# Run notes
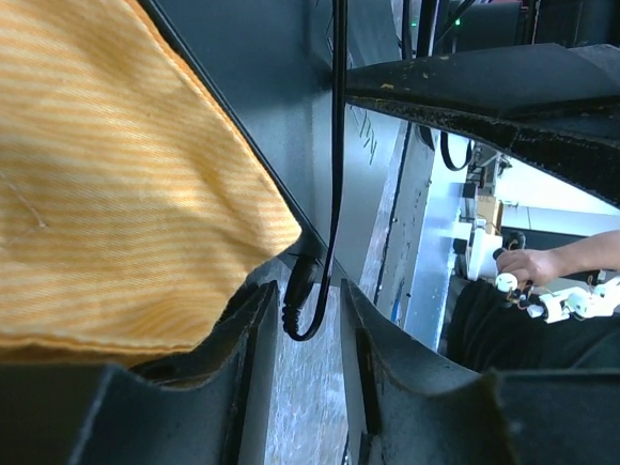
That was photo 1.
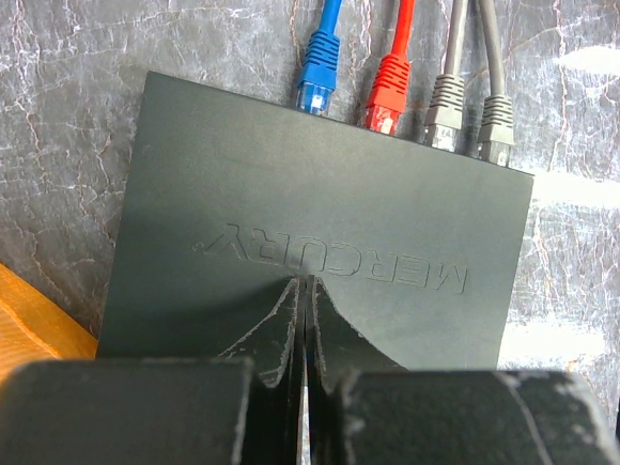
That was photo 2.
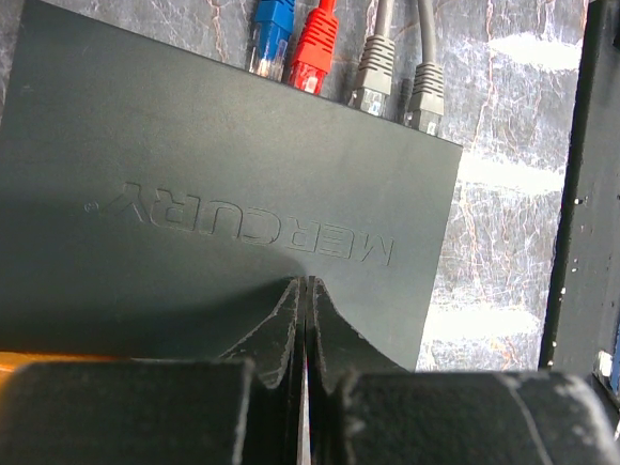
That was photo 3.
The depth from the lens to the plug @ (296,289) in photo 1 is 139 mm.
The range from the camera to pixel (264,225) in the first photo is 97 mm.
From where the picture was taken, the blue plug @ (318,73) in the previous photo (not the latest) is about 160 mm away.
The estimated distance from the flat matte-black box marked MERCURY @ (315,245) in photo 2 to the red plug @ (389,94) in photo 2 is 68 mm.
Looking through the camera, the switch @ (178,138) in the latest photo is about 132 mm away.
